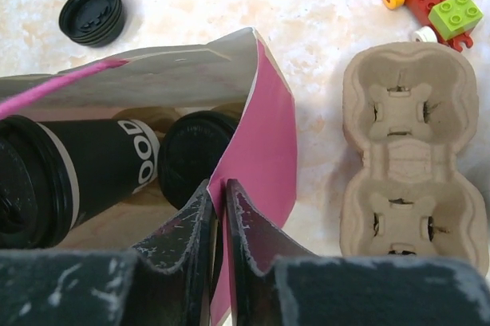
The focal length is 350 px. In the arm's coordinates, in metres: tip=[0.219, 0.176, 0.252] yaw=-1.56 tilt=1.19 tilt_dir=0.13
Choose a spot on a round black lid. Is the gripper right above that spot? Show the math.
Round black lid: at (92, 18)
Going straight down, the gripper lands at: (285, 221)
Offset right in the picture ≈ -0.256 m
Offset up in the picture ≈ 0.282 m
Picture right, in the arm's axes = (cos(yaw), sin(yaw)) = (cos(-1.56), sin(-1.56)) = (0.011, -1.000)
Picture up, in the arm's axes = (-sin(yaw), cos(yaw)) = (1.000, 0.011)
Move = offset right × picture right + offset up × picture up = -0.256 × (0.011, -1.000) + 0.282 × (1.000, 0.011) = (0.279, 0.259) m
Target = tip + move = (0.219, 0.176) + (0.279, 0.259) = (0.498, 0.435) m
Length of the move = √(0.279² + 0.259²) = 0.381 m
Lined up (within 0.02 m)? 0.381 ≥ 0.02, so no
